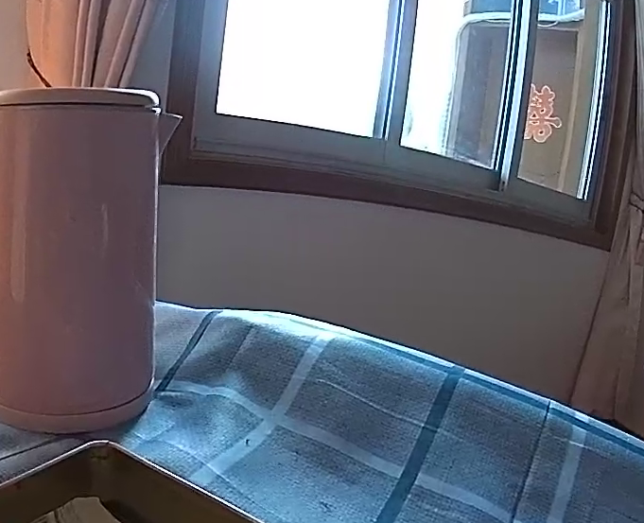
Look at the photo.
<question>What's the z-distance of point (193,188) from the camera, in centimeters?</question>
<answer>~116.7 centimeters</answer>
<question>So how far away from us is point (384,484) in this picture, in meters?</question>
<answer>~0.346 meters</answer>
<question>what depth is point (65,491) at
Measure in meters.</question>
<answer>~0.253 meters</answer>
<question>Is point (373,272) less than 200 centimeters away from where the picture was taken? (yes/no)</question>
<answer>yes</answer>
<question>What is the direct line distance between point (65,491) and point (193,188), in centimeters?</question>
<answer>~96.1 centimeters</answer>
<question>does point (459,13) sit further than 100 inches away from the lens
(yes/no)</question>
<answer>no</answer>
